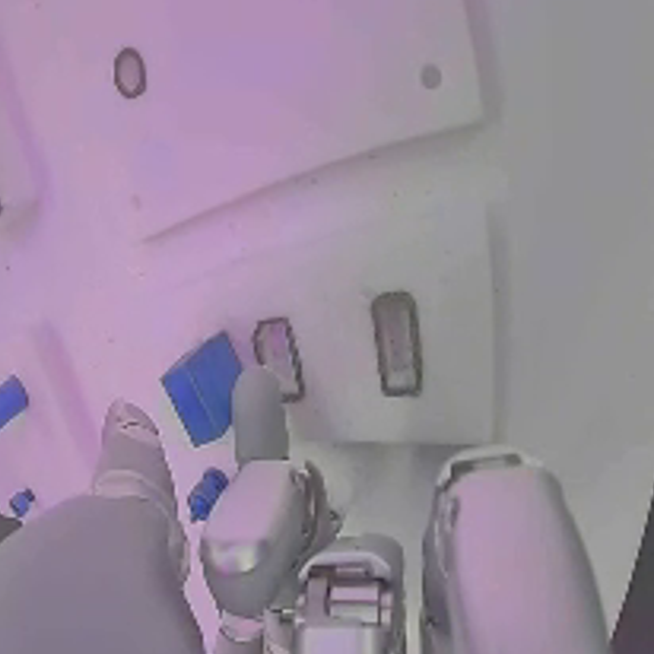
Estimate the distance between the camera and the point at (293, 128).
It's roughly 11.5 cm from the lens.
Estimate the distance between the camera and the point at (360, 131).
It's roughly 11.1 cm from the lens.
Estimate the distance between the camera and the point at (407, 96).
It's roughly 10.5 cm from the lens.
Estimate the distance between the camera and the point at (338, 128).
It's roughly 11.2 cm from the lens.
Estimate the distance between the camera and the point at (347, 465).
It's roughly 15.0 cm from the lens.
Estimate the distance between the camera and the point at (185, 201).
It's roughly 13.1 cm from the lens.
